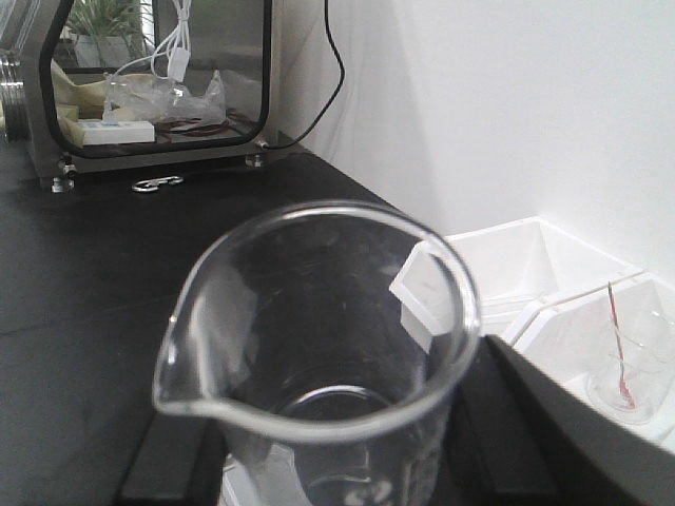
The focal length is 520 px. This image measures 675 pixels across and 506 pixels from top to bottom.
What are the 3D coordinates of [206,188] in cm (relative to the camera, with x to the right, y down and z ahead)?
(-25.7, -9.5, 101.4)

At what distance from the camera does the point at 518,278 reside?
0.72m

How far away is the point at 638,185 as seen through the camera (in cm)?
60.8

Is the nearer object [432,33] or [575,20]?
[575,20]

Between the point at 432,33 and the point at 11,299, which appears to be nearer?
the point at 11,299

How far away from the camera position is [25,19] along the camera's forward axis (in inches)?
31.12

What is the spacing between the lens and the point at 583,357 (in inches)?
22.56

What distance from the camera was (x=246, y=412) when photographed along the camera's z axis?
0.09 metres

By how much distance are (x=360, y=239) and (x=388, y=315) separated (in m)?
0.02

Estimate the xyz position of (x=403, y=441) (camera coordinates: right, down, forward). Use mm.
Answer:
(11, 36, 92)

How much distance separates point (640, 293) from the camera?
1.969ft

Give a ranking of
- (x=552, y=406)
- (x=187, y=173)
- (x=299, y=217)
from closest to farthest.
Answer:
1. (x=552, y=406)
2. (x=299, y=217)
3. (x=187, y=173)

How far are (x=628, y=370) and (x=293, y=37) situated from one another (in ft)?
3.18

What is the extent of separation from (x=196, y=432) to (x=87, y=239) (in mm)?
802

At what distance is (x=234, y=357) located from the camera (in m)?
0.12

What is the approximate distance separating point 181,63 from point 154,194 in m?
0.25

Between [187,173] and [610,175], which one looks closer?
[610,175]

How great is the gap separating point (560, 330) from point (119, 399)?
45.8 centimetres

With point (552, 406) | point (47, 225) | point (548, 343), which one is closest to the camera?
point (552, 406)

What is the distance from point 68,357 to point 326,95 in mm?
757

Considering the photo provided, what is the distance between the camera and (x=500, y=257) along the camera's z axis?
69.8 cm

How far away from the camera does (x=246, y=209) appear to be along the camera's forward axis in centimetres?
94.5

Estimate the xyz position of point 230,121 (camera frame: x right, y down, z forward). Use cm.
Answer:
(-24.6, -26.3, 119.0)
